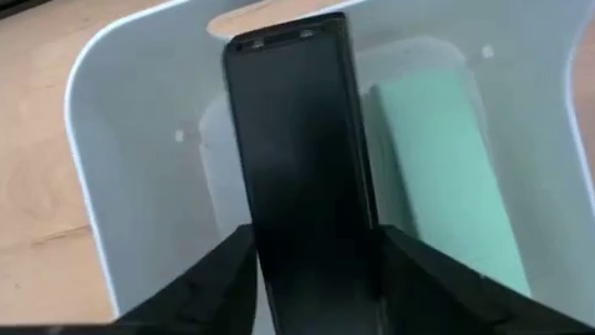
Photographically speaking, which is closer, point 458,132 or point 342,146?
point 342,146

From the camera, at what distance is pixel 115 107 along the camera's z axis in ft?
0.41

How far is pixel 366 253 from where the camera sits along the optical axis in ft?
0.32

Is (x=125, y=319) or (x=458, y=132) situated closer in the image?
(x=125, y=319)

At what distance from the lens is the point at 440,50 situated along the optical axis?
163 millimetres

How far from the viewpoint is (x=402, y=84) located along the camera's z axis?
0.449ft

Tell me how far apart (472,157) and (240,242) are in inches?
3.10

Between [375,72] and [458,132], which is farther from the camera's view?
[375,72]

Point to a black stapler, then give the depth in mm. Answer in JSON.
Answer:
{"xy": [300, 153], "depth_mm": 95}

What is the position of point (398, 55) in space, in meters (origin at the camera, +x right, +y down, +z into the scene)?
(0.041, -0.046, 0.166)

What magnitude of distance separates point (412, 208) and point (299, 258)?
0.160 ft

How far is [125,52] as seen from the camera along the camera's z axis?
0.12 meters

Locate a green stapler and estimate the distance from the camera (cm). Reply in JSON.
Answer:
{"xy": [443, 177], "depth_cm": 12.8}

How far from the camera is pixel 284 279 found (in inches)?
3.87

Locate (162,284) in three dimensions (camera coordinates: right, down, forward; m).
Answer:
(-0.045, 0.039, 0.132)

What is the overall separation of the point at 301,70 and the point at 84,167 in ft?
0.22

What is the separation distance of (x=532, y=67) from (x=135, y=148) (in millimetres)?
129

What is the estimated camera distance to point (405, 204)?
0.13 metres

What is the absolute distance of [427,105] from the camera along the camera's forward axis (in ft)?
0.44
